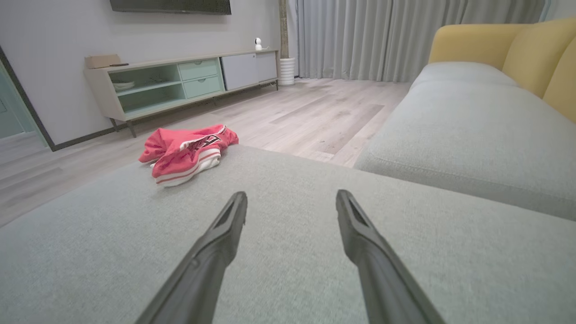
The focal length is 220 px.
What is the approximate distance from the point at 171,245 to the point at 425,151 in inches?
20.47

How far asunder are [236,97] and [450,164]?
8.837 feet

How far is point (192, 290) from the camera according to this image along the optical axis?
0.199 ft

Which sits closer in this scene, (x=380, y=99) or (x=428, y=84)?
(x=428, y=84)

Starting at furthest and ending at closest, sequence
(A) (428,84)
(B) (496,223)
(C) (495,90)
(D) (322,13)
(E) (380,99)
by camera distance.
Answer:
(D) (322,13)
(E) (380,99)
(A) (428,84)
(C) (495,90)
(B) (496,223)

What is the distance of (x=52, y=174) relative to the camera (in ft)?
4.213

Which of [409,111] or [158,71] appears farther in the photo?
[158,71]

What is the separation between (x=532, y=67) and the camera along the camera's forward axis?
114.6 centimetres

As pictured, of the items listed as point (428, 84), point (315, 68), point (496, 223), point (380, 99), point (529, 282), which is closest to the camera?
point (529, 282)

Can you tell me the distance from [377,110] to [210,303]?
2.169m

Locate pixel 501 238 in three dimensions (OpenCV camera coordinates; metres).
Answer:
(0.234, 0.065, 0.234)

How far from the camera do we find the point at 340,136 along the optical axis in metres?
1.495

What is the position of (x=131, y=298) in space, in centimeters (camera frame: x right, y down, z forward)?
(-15.2, 11.5, 20.8)

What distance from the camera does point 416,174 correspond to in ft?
1.544

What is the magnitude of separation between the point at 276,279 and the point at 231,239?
145mm

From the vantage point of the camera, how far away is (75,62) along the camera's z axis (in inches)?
60.90

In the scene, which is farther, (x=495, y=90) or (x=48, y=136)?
(x=48, y=136)

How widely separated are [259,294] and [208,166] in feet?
0.922

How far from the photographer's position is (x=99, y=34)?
1611mm

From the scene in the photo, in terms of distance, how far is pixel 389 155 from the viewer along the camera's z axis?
20.24 inches

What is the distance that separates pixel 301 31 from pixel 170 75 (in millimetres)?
2530

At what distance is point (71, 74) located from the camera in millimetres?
1548

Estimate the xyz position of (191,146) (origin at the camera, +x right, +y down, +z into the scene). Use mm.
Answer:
(-167, -57, 379)
